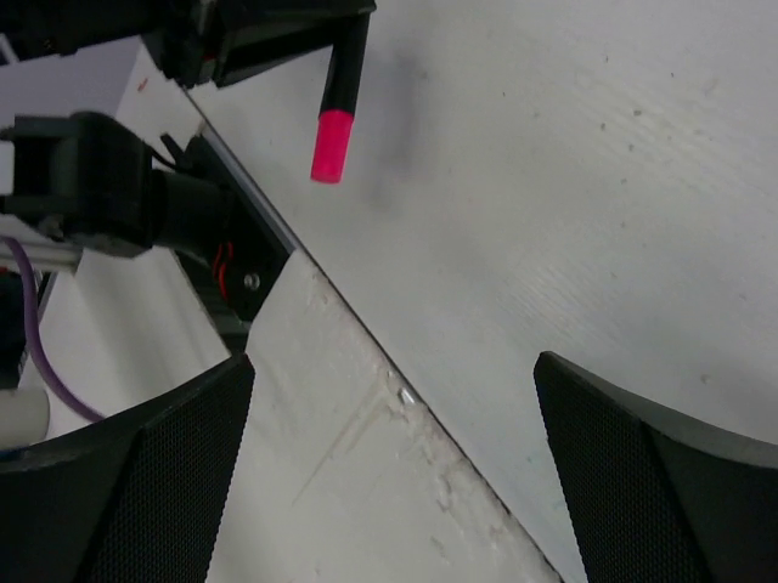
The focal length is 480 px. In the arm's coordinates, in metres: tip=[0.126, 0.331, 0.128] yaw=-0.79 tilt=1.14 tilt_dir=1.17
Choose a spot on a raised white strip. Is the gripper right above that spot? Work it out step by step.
Raised white strip: pixel (366, 487)
Going straight down, the gripper lands at: (546, 356)
Error right in the picture ≈ -0.118 m
Error up in the picture ≈ -0.080 m
Picture right, in the arm's axes = (cos(yaw), sin(yaw)) = (cos(-0.79), sin(-0.79)) = (0.704, -0.710)
Picture up, in the arm's axes = (-sin(yaw), cos(yaw)) = (0.710, 0.704)
Move = error right × picture right + error up × picture up = -0.118 × (0.704, -0.710) + (-0.080) × (0.710, 0.704) = (-0.140, 0.027) m
Goal = tip + move = (0.126, 0.331) + (-0.140, 0.027) = (-0.014, 0.358) m
Length of the move = √((-0.140)² + 0.027²) = 0.143 m
Lined up (within 0.02 m)? 0.143 ≥ 0.02, so no
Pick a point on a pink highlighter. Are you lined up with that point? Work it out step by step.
Pink highlighter: pixel (337, 115)
Going straight down, the gripper lands at: (546, 356)
Error right in the picture ≈ -0.068 m
Error up in the picture ≈ 0.118 m
Picture right, in the arm's axes = (cos(yaw), sin(yaw)) = (cos(-0.79), sin(-0.79)) = (0.704, -0.710)
Picture up, in the arm's axes = (-sin(yaw), cos(yaw)) = (0.710, 0.704)
Move = error right × picture right + error up × picture up = -0.068 × (0.704, -0.710) + 0.118 × (0.710, 0.704) = (0.036, 0.131) m
Goal = tip + move = (0.126, 0.331) + (0.036, 0.131) = (0.162, 0.462) m
Length of the move = √(0.036² + 0.131²) = 0.136 m
Lined up (within 0.02 m)? 0.136 ≥ 0.02, so no
